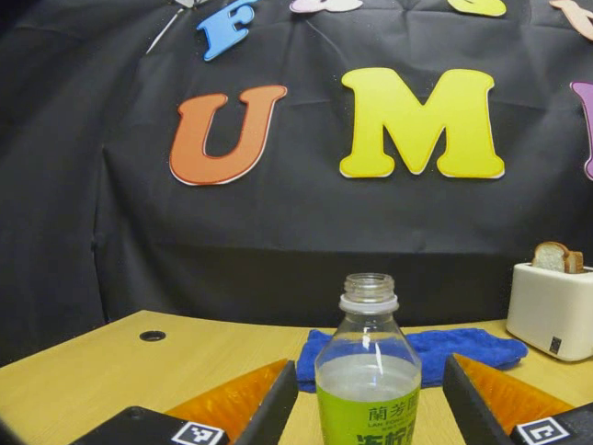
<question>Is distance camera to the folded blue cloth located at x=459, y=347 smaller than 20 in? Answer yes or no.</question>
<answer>yes</answer>
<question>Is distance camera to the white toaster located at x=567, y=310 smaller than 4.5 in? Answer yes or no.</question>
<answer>no</answer>
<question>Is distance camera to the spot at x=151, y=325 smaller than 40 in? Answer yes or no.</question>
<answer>yes</answer>
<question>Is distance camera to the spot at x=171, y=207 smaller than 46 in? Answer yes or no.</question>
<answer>yes</answer>
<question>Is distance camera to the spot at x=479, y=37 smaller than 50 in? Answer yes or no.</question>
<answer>yes</answer>
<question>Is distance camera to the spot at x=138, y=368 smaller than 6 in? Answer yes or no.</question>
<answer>no</answer>
